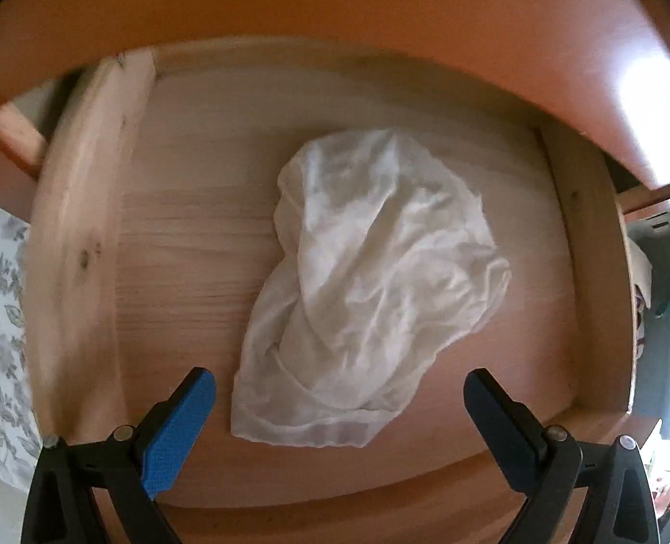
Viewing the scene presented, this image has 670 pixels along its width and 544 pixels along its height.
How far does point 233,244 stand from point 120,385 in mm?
116

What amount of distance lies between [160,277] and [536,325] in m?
0.290

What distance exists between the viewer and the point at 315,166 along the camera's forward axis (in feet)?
0.500

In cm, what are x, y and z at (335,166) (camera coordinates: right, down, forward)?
(0.0, -5.8, 15.5)

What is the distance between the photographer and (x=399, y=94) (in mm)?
180

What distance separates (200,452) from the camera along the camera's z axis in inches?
5.84

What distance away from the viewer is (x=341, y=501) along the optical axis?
15.9 centimetres

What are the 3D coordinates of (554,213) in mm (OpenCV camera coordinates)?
(213, -60, 226)

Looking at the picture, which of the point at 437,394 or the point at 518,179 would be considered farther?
the point at 518,179

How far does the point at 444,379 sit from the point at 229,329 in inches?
5.85

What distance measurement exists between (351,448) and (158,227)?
18.7 cm

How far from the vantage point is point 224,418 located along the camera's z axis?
15.5 centimetres

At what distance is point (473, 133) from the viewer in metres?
0.198

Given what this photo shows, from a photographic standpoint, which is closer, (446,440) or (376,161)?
(376,161)

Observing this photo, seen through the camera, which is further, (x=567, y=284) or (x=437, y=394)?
(x=567, y=284)

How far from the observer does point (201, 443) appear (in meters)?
0.149

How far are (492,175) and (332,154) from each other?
13.7 cm

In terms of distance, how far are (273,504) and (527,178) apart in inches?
13.14

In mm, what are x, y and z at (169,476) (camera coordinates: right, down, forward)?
(-47, 57, 59)

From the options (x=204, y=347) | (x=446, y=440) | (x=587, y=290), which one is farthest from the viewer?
(x=587, y=290)

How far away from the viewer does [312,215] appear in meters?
0.145

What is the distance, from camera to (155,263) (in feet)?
0.495

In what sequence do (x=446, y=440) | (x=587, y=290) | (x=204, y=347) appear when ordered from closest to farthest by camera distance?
(x=204, y=347) < (x=446, y=440) < (x=587, y=290)
